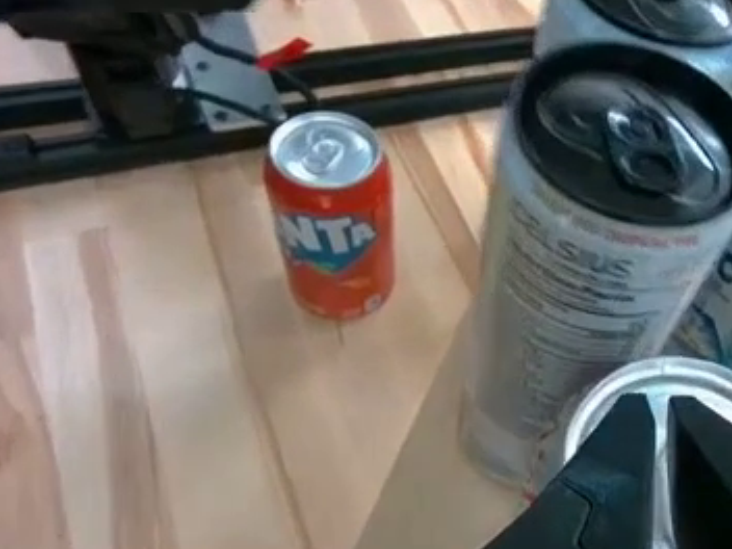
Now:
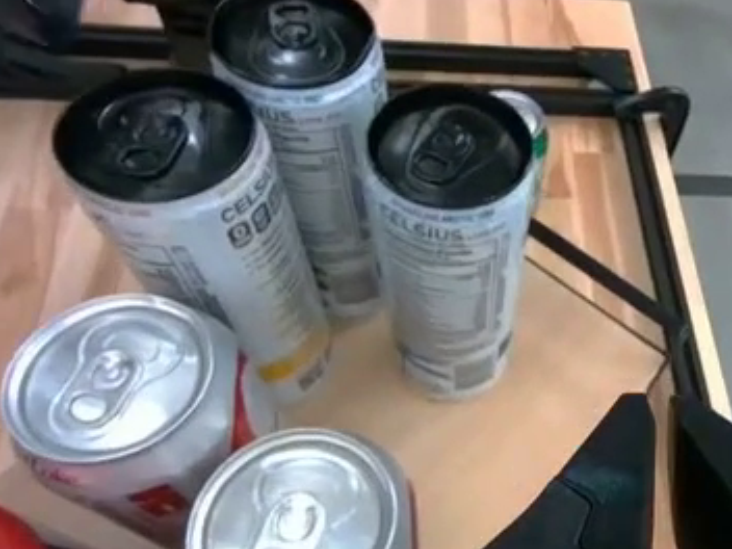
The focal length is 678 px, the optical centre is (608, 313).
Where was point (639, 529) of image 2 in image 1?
on the gripper
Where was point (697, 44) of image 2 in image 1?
hidden
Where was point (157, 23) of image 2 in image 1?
[32, 76]
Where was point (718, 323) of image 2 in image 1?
hidden
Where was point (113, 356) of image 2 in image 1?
hidden
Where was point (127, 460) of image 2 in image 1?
out of view
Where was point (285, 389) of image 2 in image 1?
hidden
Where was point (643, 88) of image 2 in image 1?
hidden
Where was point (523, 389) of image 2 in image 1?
out of view
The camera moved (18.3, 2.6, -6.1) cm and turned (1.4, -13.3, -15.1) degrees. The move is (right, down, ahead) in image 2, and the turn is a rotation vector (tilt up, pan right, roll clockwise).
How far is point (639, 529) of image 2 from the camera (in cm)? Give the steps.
In image 1: it moves with the camera, so can't triangulate
Estimated depth ≈ 6.6 cm
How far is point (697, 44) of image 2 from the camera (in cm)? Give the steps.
In image 1: hidden, so can't triangulate
Estimated depth ≈ 203.5 cm
